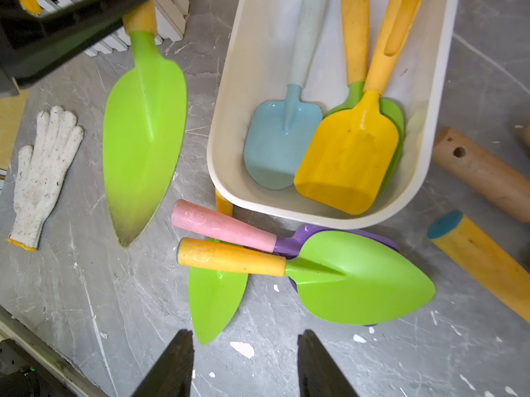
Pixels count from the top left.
the yellow shovel handle at <403, 21> from gripper fingertips ... 25.4cm
the blue metal shovel at <284, 122> in-plane TCP correction ... 4.6cm to the right, then 4.9cm up
Up/down (gripper camera) from the gripper axis to the storage box at <263, 34> ... Up
the pink shovel handle at <194, 218> lateral offset relative to the gripper ... 4.2cm to the left
axial distance tip to the storage box at <263, 34> ... 23.8cm
lateral correction for the storage box at <263, 34> ... Right
